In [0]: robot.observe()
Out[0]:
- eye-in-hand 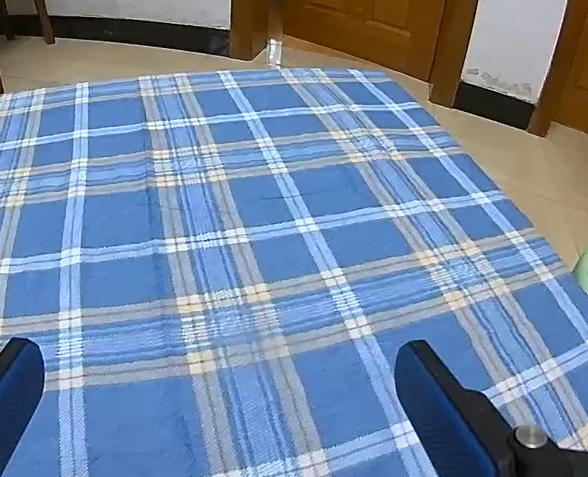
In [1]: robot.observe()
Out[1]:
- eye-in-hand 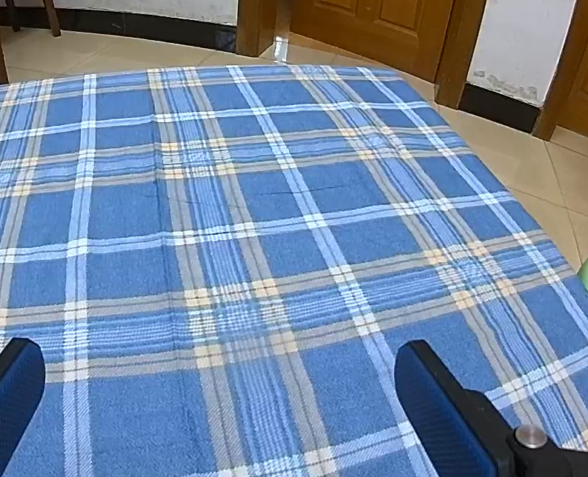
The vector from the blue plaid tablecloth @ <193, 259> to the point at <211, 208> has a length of 4.7 centimeters.
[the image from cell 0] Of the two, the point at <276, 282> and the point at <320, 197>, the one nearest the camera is the point at <276, 282>.
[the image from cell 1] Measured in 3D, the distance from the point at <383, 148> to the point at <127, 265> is 22.9 centimeters.
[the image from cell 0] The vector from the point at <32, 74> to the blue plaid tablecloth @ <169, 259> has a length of 186.8 centimeters.
